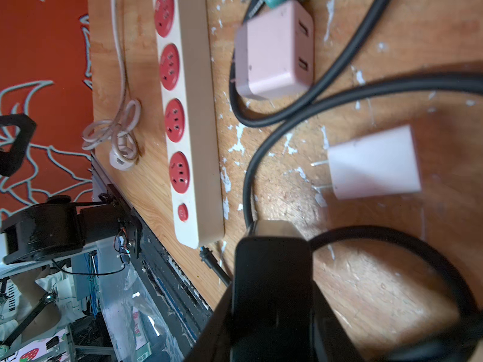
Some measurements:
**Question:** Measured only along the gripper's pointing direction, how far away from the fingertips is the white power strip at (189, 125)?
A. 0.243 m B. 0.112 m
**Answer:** B. 0.112 m

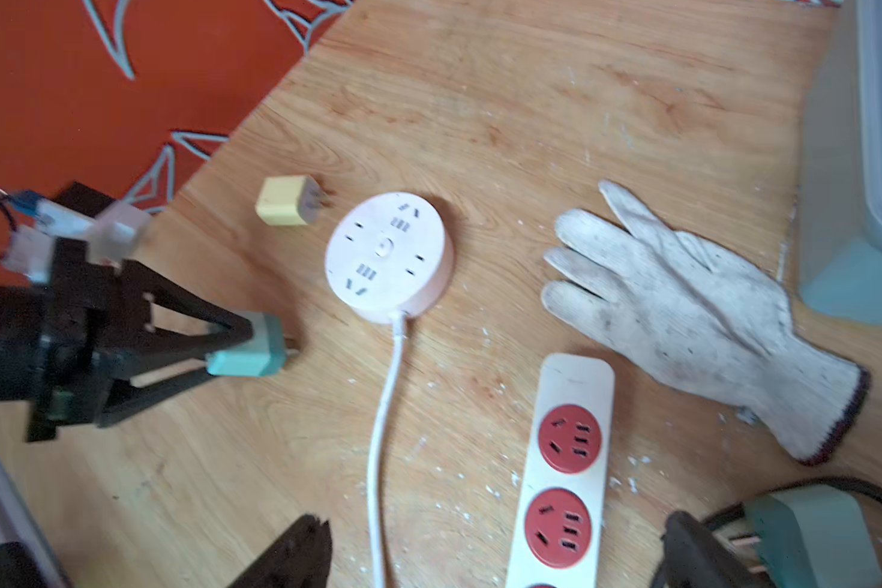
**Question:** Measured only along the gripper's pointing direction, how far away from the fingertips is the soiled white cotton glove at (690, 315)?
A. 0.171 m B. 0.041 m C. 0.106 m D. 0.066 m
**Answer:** A. 0.171 m

